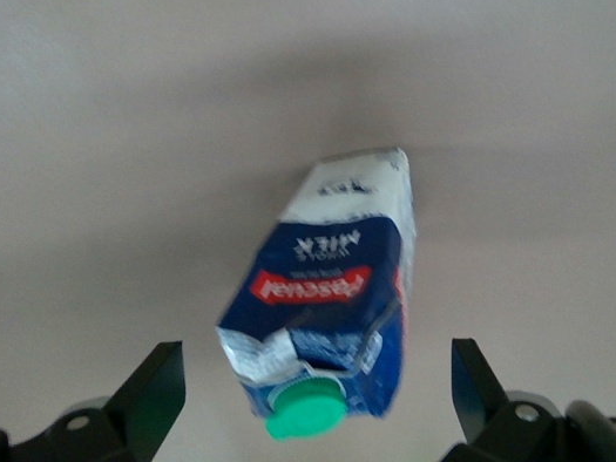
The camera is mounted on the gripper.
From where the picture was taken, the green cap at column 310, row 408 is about 0.195 m away.
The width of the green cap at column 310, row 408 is 0.035 m.
